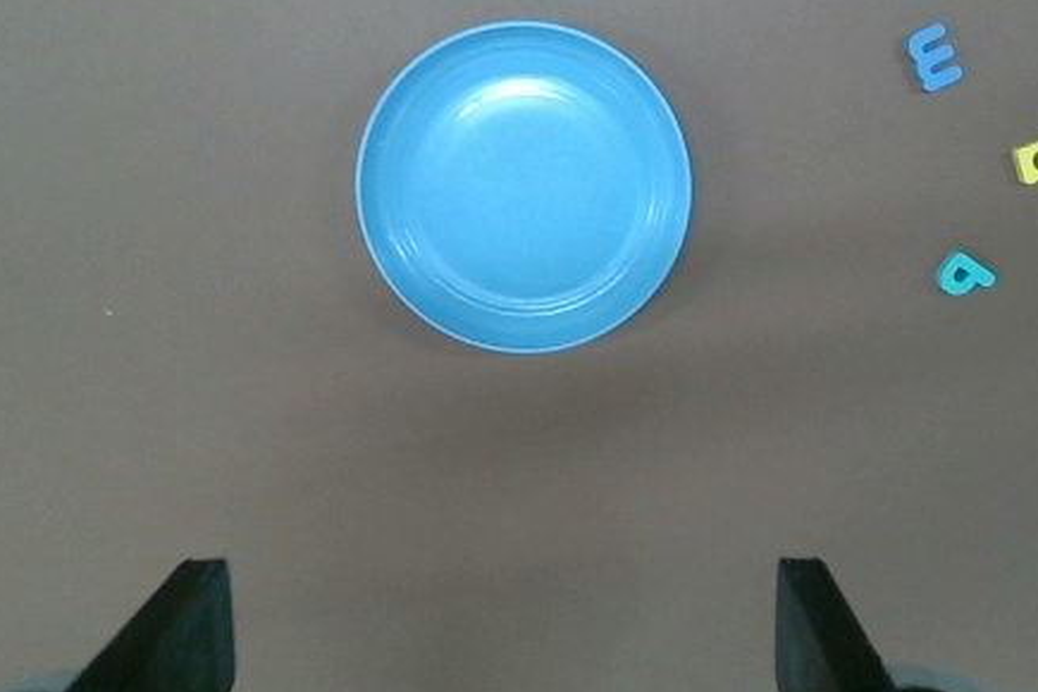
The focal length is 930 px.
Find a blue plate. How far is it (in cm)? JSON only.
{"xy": [523, 170], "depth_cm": 56.5}
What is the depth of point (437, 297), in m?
0.567
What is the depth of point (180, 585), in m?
0.138
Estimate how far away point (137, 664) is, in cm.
11.6
